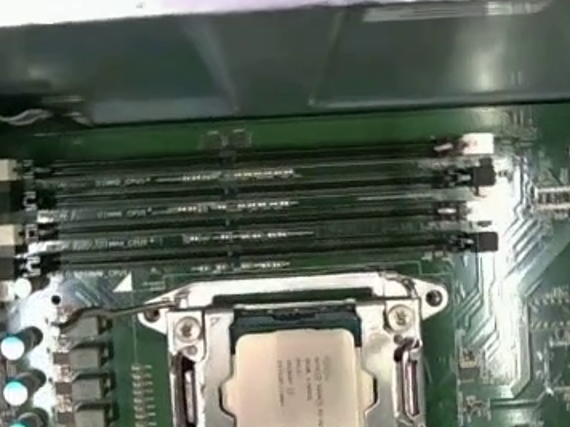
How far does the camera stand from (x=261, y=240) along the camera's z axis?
0.21m

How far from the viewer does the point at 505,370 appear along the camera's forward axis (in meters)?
0.21

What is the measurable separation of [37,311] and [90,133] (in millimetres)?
62

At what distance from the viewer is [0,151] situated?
20.9 cm

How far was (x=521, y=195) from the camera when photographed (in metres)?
0.21

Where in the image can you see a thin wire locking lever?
(127,311)

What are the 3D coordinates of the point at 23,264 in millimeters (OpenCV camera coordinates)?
(-82, 16, 196)

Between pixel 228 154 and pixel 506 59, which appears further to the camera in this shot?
pixel 228 154

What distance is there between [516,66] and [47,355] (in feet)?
0.56

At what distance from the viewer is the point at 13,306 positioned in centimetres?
21.1

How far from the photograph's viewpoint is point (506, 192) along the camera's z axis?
0.21 metres

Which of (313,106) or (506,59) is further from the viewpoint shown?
(313,106)

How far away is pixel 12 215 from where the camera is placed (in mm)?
196

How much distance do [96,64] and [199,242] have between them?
3.32 inches

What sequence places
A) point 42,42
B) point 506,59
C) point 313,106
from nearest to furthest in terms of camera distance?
point 42,42 → point 506,59 → point 313,106

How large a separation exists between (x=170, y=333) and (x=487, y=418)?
0.11 meters

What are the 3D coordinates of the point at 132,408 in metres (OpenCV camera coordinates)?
(-0.051, 0.066, 0.212)

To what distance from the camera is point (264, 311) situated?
0.680 feet

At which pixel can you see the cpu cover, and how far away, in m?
(405, 379), 0.206 m
